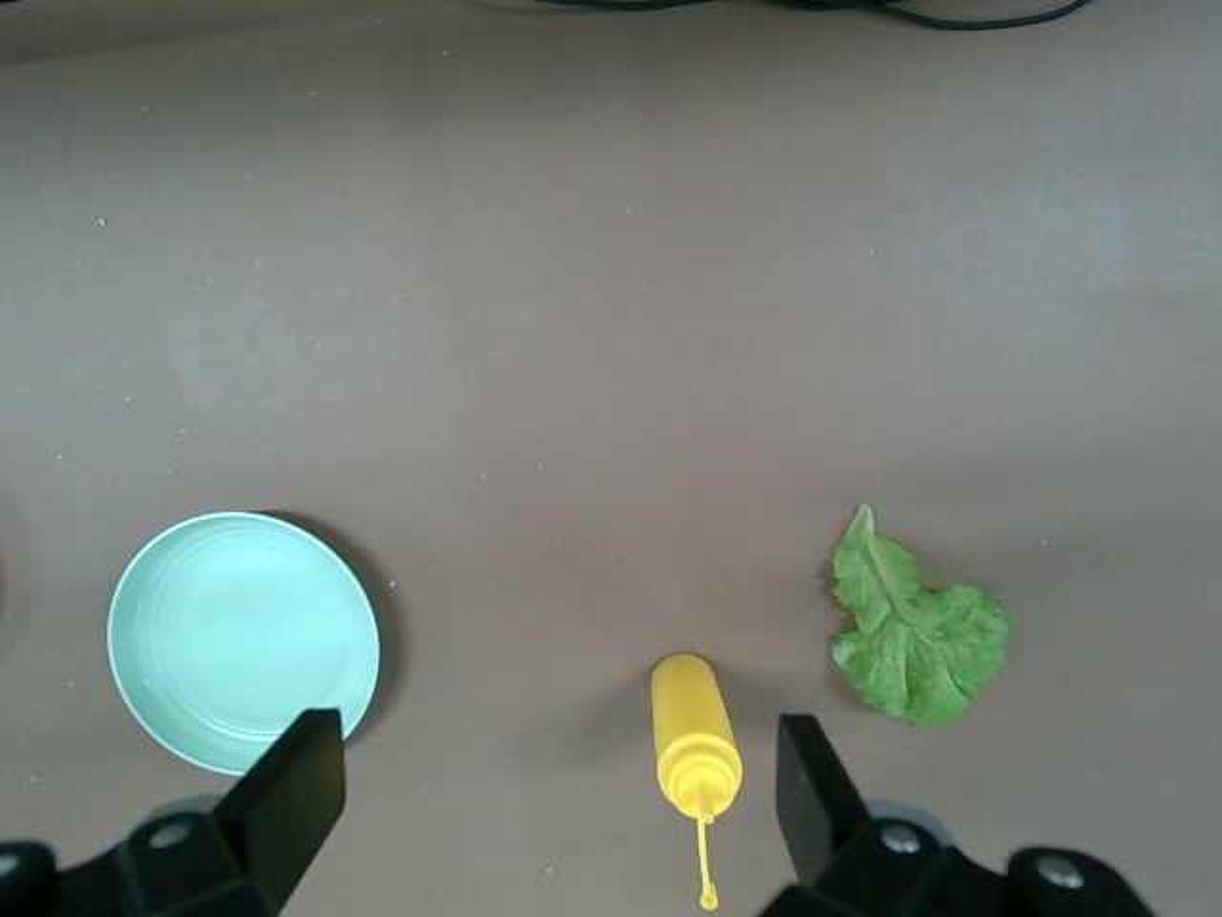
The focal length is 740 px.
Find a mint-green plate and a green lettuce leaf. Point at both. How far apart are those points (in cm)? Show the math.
Mint-green plate: pixel (243, 629), depth ≈ 54.7 cm
Green lettuce leaf: pixel (923, 650), depth ≈ 53.4 cm
Difference across the image ≈ 50.1 cm
Depth difference = 54.7 - 53.4 = 1.3 cm
Distance = √(difference across the image² + depth difference²) = √(50.1² + 1.3²) = 50.1 cm
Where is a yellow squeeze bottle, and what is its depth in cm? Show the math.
Position in the image: (694, 740)
Opposite edges: (663, 790), (742, 767)
Span in pixels = √((742 - 663)² + (790 - 767)²) = 82 px
Real span ≈ 4.6 cm
Depth = focal length · real span / span in pixels = 740 · 4.6 / 82 = 41.5 cm
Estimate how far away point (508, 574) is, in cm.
54.5
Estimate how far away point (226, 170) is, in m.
0.52
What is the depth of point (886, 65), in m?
0.50
